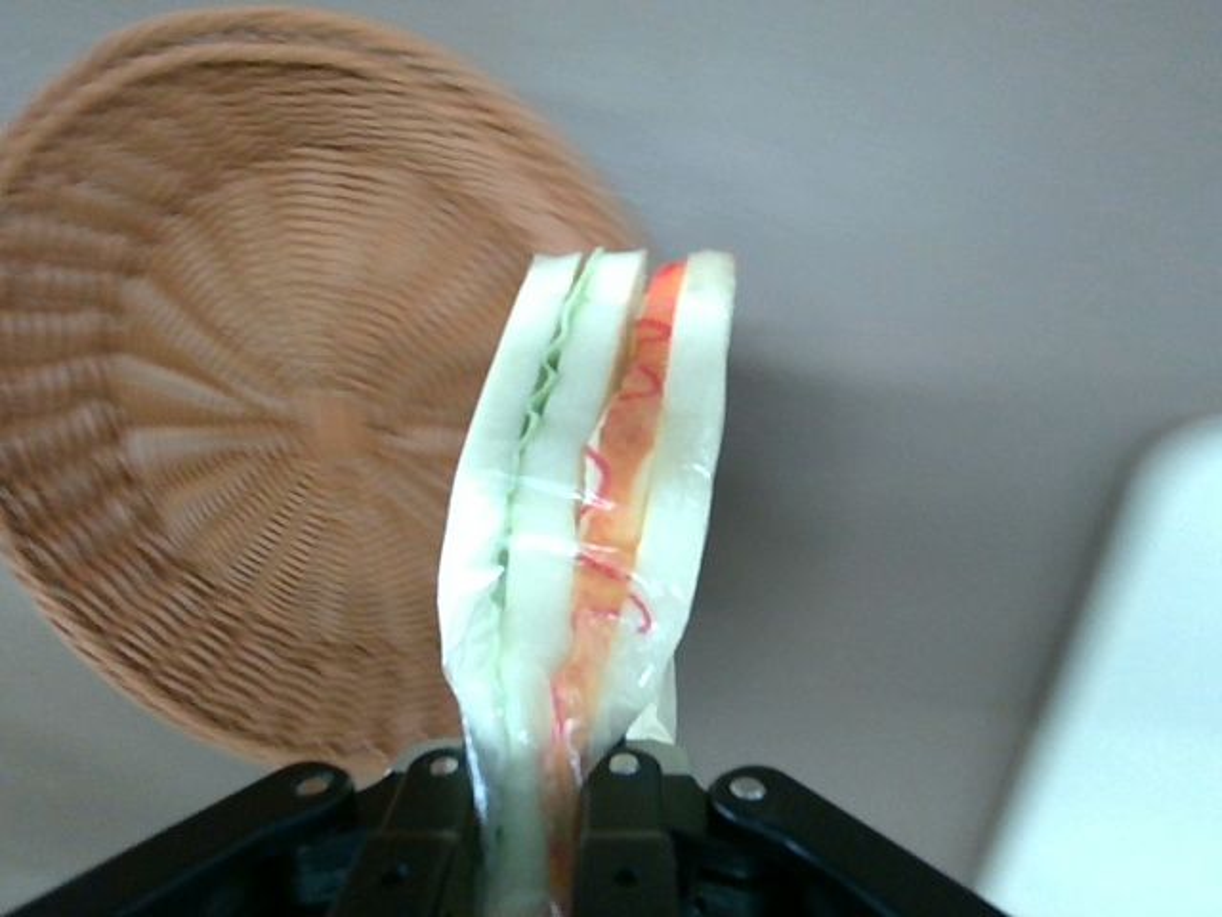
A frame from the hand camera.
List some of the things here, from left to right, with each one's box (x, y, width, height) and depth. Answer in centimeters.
1. brown wicker basket: [0, 10, 634, 766]; 30.3 cm
2. white plastic object: [980, 418, 242, 499]; 33.3 cm

